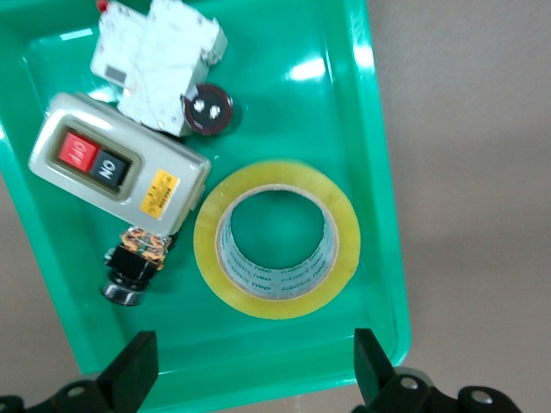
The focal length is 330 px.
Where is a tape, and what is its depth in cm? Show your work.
Position in the image: (264, 292)
Opposite edges: (194, 240), (359, 240)
Span in pixels = 359 - 194 = 165 px
Real span: about 11.1 cm
Depth = focal length * real span / span in pixels = 330 * 11.1 / 165 = 22.2 cm
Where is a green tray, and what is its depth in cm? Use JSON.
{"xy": [297, 66], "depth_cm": 24.2}
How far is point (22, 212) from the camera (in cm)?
23.5
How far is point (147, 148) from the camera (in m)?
0.21
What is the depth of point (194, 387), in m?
0.29
